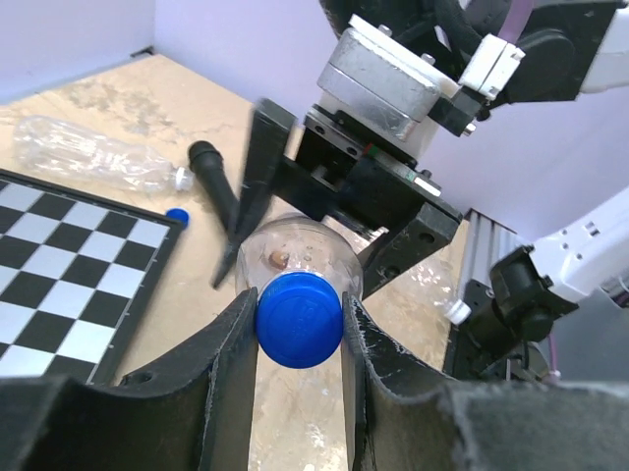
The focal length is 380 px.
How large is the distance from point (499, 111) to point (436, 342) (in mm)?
393

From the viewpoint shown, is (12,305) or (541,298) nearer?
(12,305)

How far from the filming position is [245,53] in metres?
0.731

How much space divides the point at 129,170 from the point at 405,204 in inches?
16.22

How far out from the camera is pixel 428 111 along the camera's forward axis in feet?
0.461

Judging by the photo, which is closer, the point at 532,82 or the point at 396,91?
the point at 396,91

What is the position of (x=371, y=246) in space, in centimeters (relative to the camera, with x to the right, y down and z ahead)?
(2.9, 0.5, 22.5)

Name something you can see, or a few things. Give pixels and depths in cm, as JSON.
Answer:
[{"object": "small blue cap", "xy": [177, 216], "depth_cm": 48.4}, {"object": "black microphone", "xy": [211, 175], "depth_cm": 52.4}]

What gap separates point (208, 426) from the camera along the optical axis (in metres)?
0.076

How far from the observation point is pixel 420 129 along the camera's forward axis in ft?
0.549

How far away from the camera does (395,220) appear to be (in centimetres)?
21.4

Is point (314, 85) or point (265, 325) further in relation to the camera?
point (314, 85)

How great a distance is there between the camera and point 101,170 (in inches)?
18.84

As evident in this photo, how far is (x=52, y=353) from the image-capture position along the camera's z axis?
1.081 feet

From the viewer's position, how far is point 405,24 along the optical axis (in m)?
0.205

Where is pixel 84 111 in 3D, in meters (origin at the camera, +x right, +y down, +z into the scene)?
(-0.364, -0.196, 0.583)

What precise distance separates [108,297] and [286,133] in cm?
29.6

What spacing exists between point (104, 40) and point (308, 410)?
2.347ft
